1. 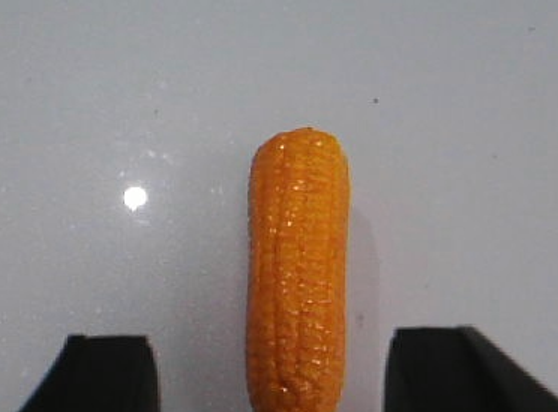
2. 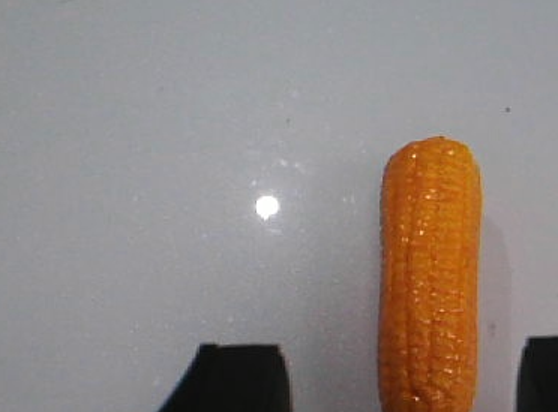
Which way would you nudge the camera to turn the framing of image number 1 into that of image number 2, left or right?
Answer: Left.
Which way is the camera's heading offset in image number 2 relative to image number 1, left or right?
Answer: Left.
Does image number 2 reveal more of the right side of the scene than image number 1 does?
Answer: No.
